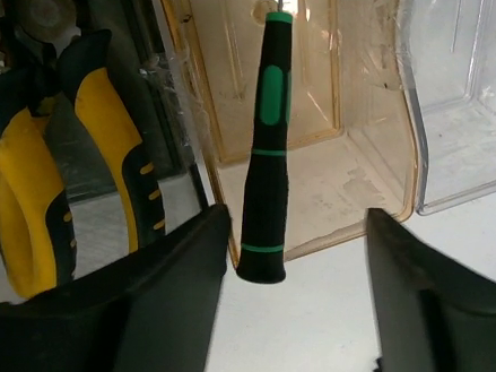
1. Does the amber bin at (x=307, y=180) fall inside a 3 centimeters radius around the gripper's fingertips? Answer yes or no.
No.
2. Answer farther or closer: relative to the camera, which way must the amber bin at (x=307, y=180) move to reach the black-green screwdriver at (x=266, y=157)?
closer
